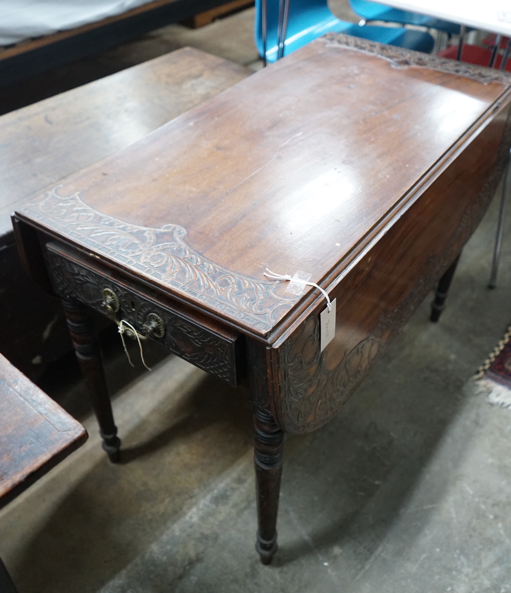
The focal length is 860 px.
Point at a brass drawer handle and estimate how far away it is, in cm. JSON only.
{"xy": [148, 327], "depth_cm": 164.1}
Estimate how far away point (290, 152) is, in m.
1.869
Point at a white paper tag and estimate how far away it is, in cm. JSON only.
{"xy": [327, 325], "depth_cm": 158.1}
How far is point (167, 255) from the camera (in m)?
1.606
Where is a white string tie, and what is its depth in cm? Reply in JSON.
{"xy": [298, 282], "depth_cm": 154.6}
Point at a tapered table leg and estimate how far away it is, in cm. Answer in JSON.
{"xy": [93, 372], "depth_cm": 199.1}
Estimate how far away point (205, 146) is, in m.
1.892
